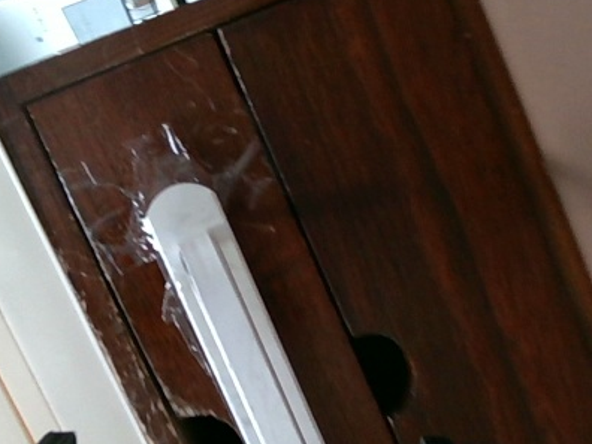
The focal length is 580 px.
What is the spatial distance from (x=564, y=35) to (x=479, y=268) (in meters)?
0.10

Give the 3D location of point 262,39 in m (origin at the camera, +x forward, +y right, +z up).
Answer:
(0.245, -0.014, 0.077)

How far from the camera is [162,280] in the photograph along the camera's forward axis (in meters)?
0.24

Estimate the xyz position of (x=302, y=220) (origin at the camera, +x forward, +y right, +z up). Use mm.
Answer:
(250, 3, 1)

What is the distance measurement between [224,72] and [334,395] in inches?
5.77

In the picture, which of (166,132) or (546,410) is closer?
(166,132)

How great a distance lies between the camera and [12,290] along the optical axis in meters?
0.23

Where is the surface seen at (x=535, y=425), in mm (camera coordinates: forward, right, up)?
(278, 115, -98)

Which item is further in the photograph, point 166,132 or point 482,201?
point 482,201

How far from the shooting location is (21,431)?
0.765ft

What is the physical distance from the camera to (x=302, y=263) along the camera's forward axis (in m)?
0.25

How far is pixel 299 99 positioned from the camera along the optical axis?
0.814 ft

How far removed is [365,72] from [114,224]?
12.5 centimetres

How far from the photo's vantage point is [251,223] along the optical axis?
9.67 inches

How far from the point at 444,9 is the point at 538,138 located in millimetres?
73

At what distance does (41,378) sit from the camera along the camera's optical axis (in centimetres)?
23.3

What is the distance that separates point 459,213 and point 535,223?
39mm

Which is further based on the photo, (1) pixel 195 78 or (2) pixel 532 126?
(2) pixel 532 126

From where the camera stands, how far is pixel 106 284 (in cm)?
23.7

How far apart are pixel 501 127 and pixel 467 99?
2.1 centimetres

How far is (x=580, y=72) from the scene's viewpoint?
22.9cm
